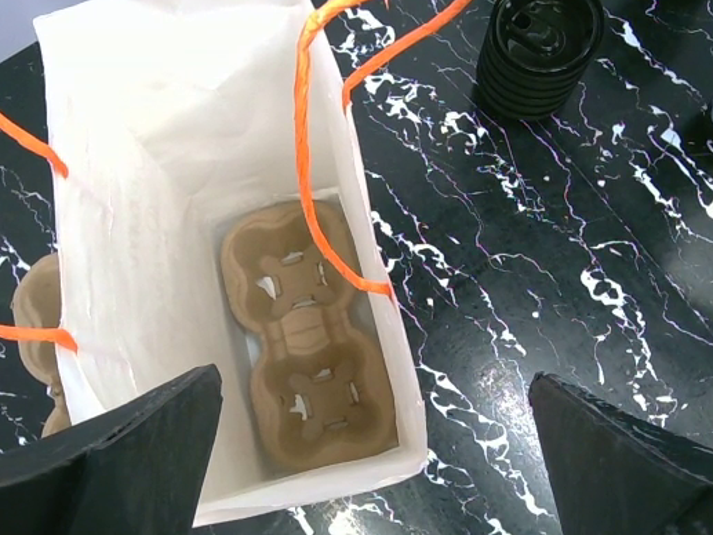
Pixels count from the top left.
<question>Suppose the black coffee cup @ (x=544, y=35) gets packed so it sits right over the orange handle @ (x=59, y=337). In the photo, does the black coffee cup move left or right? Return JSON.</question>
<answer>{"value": "left"}</answer>
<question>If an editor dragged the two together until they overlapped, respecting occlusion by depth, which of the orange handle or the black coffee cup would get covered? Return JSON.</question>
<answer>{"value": "the black coffee cup"}</answer>
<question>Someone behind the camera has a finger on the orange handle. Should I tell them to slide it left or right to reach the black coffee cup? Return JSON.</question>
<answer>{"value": "right"}</answer>
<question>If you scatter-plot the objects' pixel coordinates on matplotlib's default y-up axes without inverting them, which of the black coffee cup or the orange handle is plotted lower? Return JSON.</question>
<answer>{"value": "the black coffee cup"}</answer>
